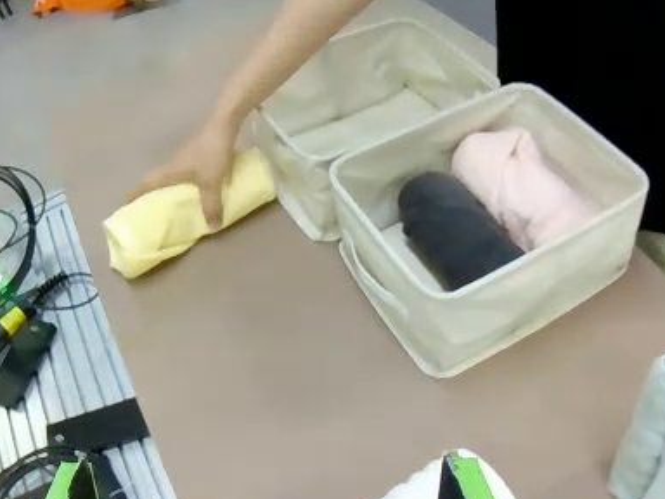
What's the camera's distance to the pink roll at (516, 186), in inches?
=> 26.8 in
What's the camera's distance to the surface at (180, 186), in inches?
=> 29.6 in
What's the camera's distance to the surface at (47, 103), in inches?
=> 103.8 in
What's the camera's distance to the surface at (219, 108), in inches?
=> 28.6 in
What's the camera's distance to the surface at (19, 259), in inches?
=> 38.8 in
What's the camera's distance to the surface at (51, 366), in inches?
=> 34.3 in
